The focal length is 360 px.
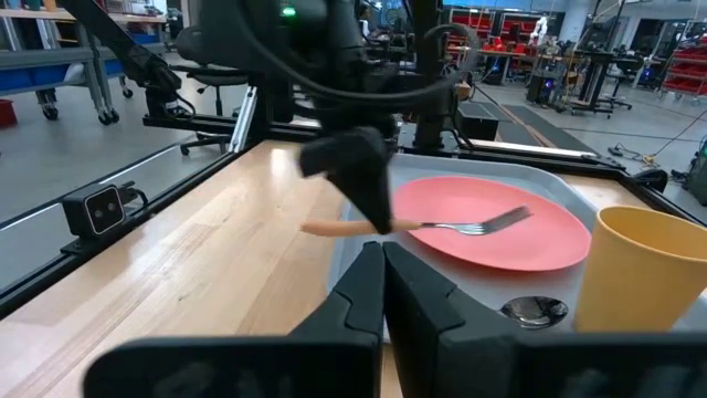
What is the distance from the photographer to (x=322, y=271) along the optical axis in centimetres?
37.3

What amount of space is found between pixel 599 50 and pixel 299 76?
5709mm

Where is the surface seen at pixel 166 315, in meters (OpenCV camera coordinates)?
(-0.158, 0.099, 0.301)

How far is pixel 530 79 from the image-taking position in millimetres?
4882

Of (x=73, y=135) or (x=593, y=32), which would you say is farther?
(x=593, y=32)

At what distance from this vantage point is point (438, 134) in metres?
0.769

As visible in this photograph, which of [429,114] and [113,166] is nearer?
[429,114]

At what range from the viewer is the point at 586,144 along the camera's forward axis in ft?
11.147

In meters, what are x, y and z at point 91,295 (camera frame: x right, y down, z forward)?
(-0.233, 0.086, 0.314)

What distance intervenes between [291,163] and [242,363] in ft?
2.088

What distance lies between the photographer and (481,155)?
29.42 inches

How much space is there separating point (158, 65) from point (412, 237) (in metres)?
0.675

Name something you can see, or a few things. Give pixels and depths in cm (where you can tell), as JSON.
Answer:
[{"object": "fork", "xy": [443, 226]}, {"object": "cup", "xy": [641, 271], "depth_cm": 24.7}]

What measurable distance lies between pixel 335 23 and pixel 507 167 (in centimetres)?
49.1

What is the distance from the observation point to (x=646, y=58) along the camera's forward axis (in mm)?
4601

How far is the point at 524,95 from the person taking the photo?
17.248ft

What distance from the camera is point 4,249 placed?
1.192ft

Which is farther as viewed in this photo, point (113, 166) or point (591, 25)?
point (591, 25)
